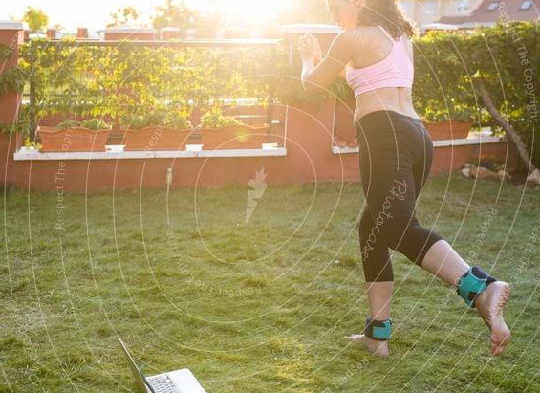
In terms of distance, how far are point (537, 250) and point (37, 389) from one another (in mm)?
4251

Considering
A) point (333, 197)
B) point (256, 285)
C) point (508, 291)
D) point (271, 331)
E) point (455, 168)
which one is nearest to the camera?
point (508, 291)

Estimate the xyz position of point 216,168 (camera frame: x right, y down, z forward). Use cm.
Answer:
(-57, -29, 855)

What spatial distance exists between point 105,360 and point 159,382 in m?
0.40

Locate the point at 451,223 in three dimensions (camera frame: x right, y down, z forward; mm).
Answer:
(1646, 243, 7367)

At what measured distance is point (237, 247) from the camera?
20.7ft

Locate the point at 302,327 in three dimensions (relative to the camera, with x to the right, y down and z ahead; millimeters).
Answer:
(185, 743, 4581)

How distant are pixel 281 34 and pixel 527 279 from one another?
14.5 ft

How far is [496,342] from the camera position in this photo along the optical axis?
3.62 metres

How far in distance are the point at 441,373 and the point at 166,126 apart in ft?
17.1

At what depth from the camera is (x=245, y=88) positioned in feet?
29.2

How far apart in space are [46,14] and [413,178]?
32.4 meters

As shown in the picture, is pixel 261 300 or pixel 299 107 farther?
pixel 299 107

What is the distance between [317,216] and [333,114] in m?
1.96

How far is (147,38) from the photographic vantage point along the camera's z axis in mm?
11797

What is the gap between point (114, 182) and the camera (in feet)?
27.0

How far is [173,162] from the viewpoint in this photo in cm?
842

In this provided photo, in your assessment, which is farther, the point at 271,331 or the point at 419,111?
the point at 419,111

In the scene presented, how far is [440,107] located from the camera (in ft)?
33.8

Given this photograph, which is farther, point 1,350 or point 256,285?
point 256,285

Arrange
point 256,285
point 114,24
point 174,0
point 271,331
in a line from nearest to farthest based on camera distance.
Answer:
point 271,331 → point 256,285 → point 114,24 → point 174,0

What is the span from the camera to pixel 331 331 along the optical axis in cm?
453

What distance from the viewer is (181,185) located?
8437mm
